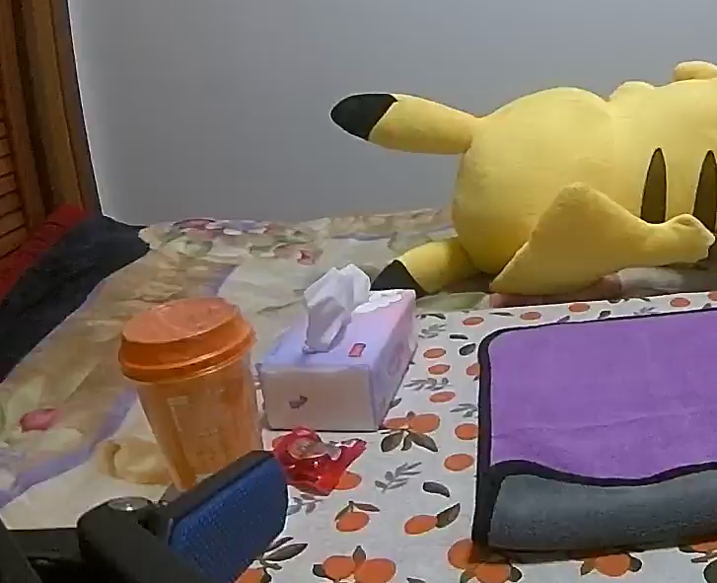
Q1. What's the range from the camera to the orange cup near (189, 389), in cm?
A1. That's 40.6cm.

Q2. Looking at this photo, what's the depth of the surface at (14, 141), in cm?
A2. 96.0cm from the camera.

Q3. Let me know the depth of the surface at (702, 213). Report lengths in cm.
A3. Approximately 73.7cm.

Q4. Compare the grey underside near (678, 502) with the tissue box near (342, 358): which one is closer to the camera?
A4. I'd say the grey underside.

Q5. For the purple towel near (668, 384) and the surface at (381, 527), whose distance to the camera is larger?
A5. The purple towel near (668, 384) sits farther back.

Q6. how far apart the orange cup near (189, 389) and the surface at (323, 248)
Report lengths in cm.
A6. roughly 69.4cm

